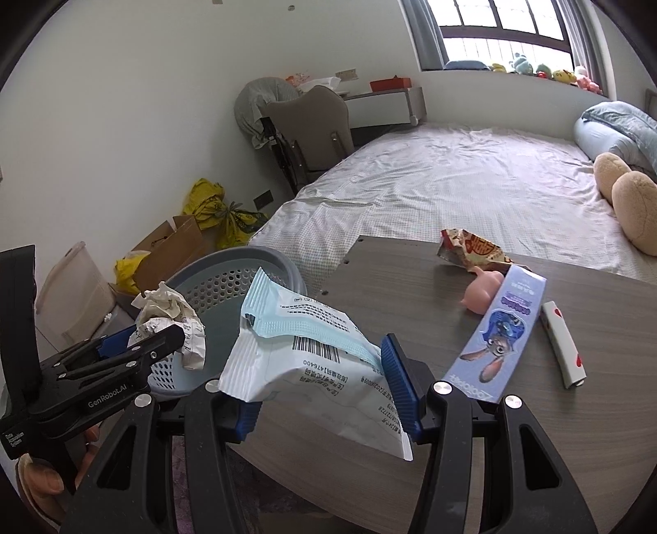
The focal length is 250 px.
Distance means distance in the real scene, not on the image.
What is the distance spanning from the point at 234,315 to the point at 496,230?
538 millimetres

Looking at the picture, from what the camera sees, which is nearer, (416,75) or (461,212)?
(461,212)

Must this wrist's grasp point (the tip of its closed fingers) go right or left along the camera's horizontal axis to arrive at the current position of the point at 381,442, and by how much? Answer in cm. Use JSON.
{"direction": "right", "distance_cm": 2.3}

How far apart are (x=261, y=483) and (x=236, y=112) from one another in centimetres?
176.6

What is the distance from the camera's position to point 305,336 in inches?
3.67

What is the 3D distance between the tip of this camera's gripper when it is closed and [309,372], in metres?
0.048

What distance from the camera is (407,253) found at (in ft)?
1.003

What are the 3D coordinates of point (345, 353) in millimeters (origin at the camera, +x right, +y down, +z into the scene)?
(6, 30, 94)

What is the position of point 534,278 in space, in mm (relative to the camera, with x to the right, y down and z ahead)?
(194, 3, 180)

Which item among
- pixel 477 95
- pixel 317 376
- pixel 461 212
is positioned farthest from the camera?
pixel 477 95

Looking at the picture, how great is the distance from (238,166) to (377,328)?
154.9cm

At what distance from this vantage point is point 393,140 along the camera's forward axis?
112.0cm

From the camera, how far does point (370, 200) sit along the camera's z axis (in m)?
0.643

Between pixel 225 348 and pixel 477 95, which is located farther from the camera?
pixel 477 95

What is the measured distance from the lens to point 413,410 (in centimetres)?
6.8

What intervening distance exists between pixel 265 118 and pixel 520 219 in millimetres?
1359

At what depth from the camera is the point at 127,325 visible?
29.22 inches

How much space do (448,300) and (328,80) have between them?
1.365 metres

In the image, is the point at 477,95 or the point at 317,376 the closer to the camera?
the point at 317,376

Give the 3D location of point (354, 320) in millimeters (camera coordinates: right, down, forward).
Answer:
(26, 45, 250)

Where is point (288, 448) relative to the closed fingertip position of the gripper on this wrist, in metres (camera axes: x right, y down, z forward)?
(-0.033, 0.101, 0.035)

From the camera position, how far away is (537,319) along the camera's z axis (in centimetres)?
17.9

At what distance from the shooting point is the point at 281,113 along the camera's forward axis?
1118 millimetres

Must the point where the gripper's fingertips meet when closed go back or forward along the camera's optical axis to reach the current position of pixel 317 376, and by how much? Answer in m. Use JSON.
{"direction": "back", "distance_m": 0.046}

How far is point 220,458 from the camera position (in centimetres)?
4.5

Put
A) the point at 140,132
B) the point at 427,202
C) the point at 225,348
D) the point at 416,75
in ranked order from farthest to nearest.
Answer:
the point at 416,75 → the point at 140,132 → the point at 427,202 → the point at 225,348

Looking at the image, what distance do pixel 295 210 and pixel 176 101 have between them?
1.123 m
